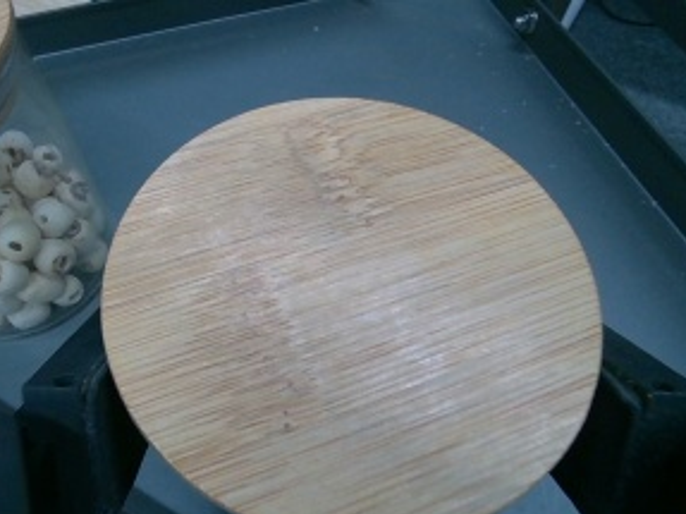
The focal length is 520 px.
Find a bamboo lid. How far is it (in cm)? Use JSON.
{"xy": [357, 311], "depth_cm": 6.0}
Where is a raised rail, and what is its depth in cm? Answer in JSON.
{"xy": [665, 154], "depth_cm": 18.4}
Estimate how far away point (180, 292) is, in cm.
6.1
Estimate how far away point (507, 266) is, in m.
0.062
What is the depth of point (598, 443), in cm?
7.1
